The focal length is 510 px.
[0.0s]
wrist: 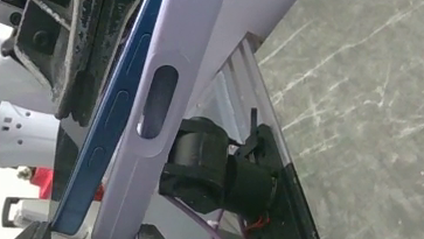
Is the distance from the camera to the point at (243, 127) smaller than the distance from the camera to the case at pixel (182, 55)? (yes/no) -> no
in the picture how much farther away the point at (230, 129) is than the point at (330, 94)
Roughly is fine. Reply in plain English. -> 145 mm.
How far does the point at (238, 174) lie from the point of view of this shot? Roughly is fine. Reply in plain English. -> It's 569 mm away.
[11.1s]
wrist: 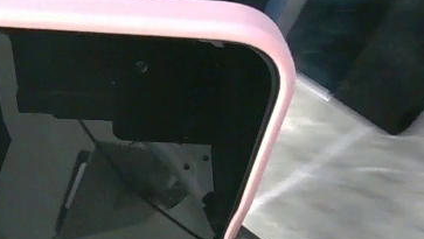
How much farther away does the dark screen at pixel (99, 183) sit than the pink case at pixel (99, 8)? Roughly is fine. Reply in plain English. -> 24 mm.
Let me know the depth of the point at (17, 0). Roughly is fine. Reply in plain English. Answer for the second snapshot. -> About 90 mm.
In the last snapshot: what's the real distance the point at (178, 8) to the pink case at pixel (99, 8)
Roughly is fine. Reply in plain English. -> About 15 mm.
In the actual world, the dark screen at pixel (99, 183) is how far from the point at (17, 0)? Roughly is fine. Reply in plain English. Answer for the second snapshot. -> Approximately 46 mm.
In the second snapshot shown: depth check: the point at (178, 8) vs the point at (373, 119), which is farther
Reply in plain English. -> That's the point at (373, 119).
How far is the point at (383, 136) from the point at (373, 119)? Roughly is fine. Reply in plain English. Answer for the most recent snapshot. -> I'd say 11 mm.
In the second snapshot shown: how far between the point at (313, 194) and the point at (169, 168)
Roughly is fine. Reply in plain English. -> Looks like 146 mm.
